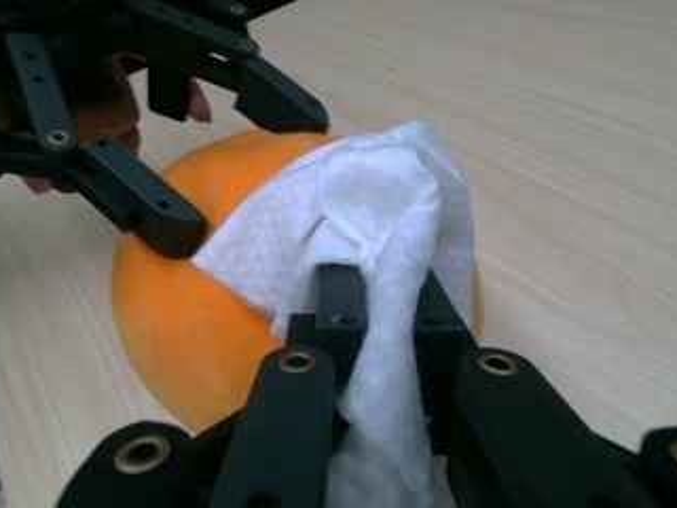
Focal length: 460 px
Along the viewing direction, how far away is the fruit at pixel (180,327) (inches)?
4.4 inches.

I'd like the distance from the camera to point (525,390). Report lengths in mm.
63 millimeters.

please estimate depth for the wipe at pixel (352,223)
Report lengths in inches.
3.6 inches.

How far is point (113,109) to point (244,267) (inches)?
4.7 inches.

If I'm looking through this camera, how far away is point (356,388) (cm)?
7.3 centimeters.

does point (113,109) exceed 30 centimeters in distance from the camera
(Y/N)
N.

